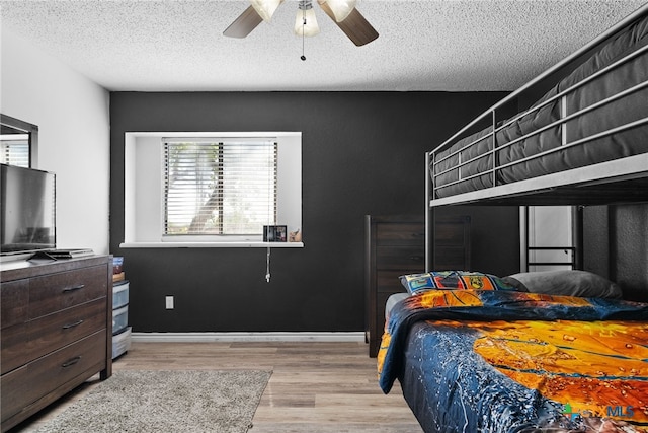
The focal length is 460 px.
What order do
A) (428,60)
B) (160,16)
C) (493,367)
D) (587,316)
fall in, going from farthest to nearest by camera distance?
(428,60)
(160,16)
(587,316)
(493,367)

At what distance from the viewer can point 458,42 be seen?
127 inches

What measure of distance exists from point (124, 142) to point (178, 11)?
2.02 m

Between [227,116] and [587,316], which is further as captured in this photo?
[227,116]

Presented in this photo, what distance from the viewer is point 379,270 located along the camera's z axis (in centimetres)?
390

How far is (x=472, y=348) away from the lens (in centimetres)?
170

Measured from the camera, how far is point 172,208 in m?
4.61

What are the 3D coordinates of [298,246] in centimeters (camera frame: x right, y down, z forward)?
(-24, 29, 436)

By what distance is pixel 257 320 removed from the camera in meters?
4.36

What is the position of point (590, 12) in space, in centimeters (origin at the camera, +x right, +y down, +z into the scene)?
(160, -122, 276)

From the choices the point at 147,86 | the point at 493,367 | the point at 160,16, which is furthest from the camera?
the point at 147,86

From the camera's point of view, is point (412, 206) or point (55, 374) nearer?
point (55, 374)

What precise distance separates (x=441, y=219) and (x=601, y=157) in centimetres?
266

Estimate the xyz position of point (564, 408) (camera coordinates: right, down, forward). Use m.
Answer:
(0.58, 0.46, 1.12)

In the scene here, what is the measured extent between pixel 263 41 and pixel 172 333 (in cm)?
276

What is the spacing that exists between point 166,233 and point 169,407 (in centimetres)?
219

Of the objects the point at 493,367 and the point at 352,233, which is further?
the point at 352,233

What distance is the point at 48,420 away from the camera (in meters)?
2.58

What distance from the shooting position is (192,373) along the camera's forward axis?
3357mm

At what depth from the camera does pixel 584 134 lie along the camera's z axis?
53.2 inches

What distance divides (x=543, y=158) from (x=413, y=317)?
0.98 m

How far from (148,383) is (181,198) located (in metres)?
1.98

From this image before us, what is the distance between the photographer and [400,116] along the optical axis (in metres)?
4.40
